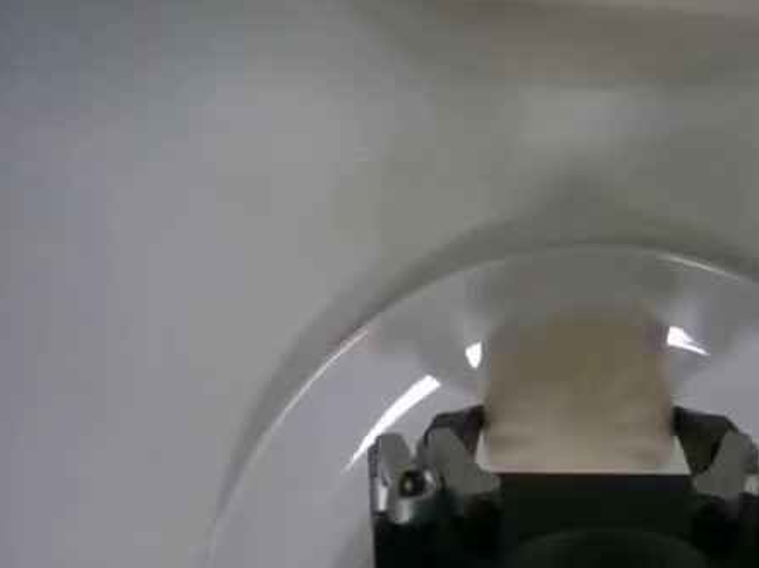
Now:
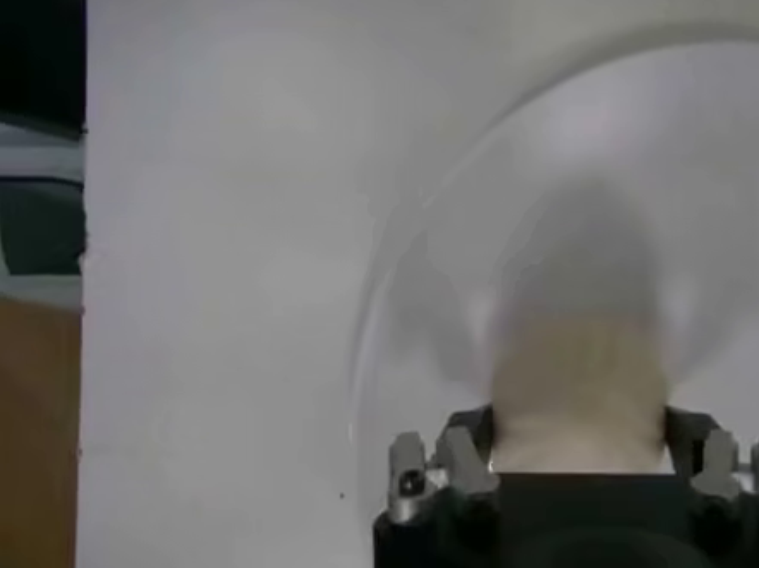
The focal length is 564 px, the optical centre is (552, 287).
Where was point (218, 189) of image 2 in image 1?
[62, 385]
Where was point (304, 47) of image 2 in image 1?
[150, 233]
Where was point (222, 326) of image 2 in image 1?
[65, 530]
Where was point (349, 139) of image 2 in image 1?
[198, 326]
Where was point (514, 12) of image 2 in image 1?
[364, 187]
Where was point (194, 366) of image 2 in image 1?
out of view
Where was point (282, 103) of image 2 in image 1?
[128, 293]
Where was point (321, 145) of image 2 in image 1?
[170, 333]
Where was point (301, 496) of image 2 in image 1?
out of view
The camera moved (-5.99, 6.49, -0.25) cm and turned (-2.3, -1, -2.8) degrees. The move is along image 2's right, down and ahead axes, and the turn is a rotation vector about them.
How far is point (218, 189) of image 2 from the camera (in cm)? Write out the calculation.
In image 1: (62, 385)
Lens distortion: small
With the camera's turn undone = (62, 385) rotated by (2.3, 1, 2.8) degrees = (78, 337)
Parallax in y = 337 - 189 = 148 px
Pixels from centre = 337 - 287 = 50 px
Depth = (focal length · move down - pixels from centre · move ahead) / parallax = (564 · 6.49 - 50 · (-0.25)) / 148 = (3660.36 - (-12.5)) / 148 = 3672.86 / 148 = 24.8 cm
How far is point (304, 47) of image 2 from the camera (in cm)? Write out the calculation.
In image 1: (150, 233)
Lens distortion: small
With the camera's turn undone = (150, 233) rotated by (2.3, 1, 2.8) degrees = (166, 192)
Parallax in y = 192 - 47 = 145 px
Pixels from centre = 192 - 287 = -95 px
Depth = (focal length · move down - pixels from centre · move ahead) / parallax = (564 · 6.49 - (-95) · (-0.25)) / 145 = (3660.36 - 23.75) / 145 = 3636.61 / 145 = 25.1 cm
